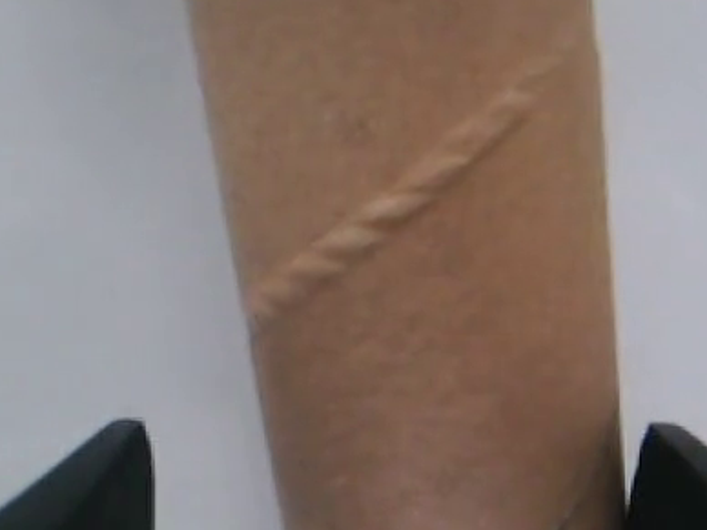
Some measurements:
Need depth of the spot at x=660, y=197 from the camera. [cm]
17.0
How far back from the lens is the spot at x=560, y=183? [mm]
102
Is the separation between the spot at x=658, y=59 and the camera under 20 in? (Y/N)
Y
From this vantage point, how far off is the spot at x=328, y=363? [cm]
10.5
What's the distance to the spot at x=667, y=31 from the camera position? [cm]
16.4
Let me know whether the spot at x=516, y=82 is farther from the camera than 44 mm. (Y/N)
Y
